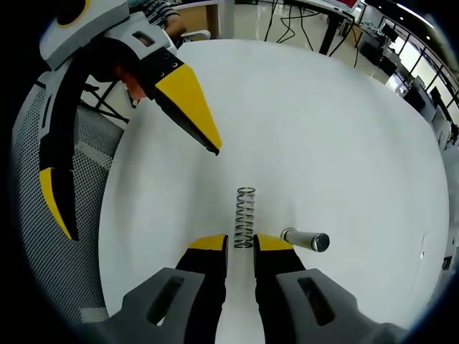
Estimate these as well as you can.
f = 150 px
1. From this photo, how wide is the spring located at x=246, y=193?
roughly 1.6cm
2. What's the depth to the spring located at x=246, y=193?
About 13.5cm.
